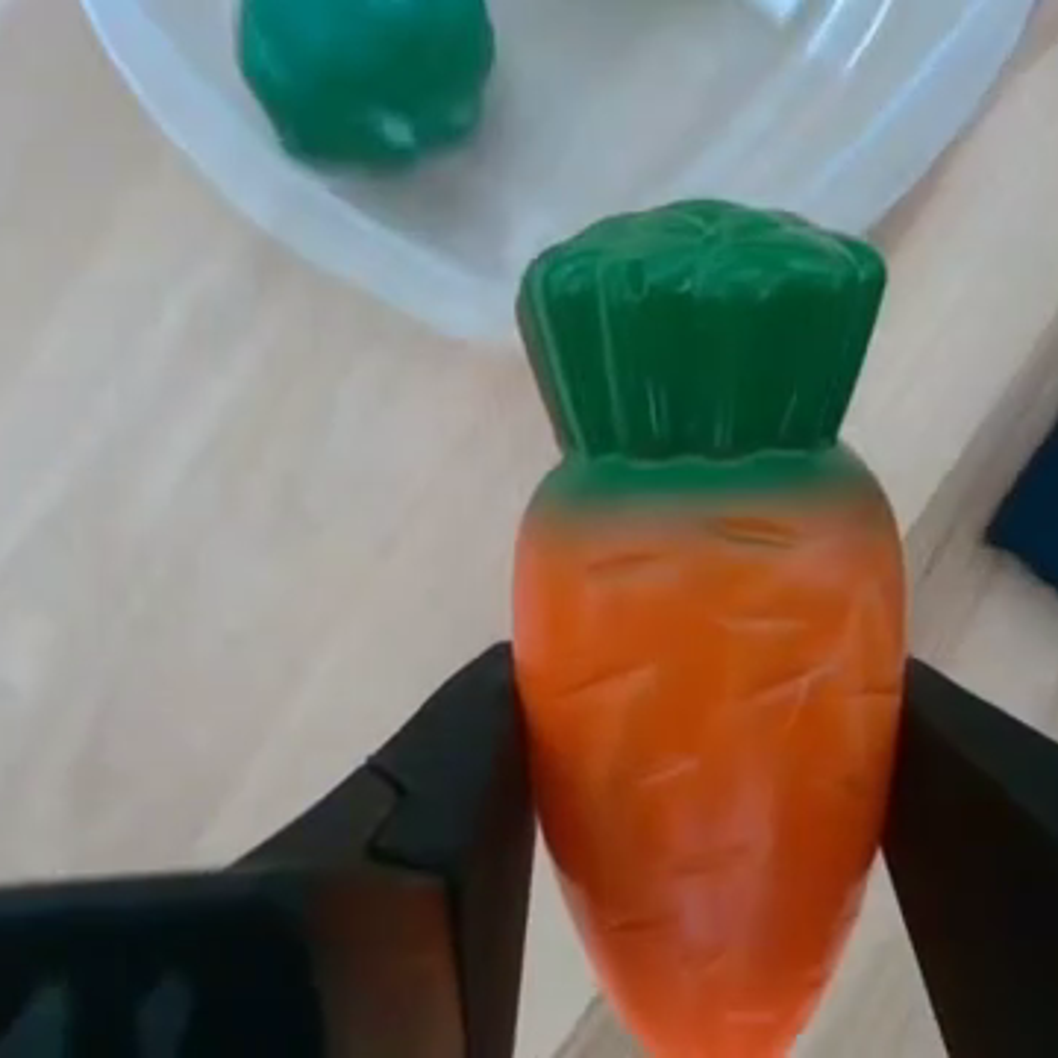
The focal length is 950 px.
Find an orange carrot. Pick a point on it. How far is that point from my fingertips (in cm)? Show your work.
Where the fingertips would meet: at (727, 705), depth ≈ 11.0 cm
Orange carrot: at (706, 739), depth ≈ 8.1 cm
Ahead = object depth - fingertip depth = 8.1 - 11.0 = -2.9 cm
Right of the fingertips ≈ -0.4 cm
Down from the fingertips ≈ -0.2 cm
Straight-line distance = √(ahead² + right² + down²) = √((-2.9)² + (-0.4)² + (-0.2)²) = 2.9 cm
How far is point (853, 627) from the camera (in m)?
0.082
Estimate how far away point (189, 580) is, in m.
0.211
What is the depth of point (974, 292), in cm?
21.4
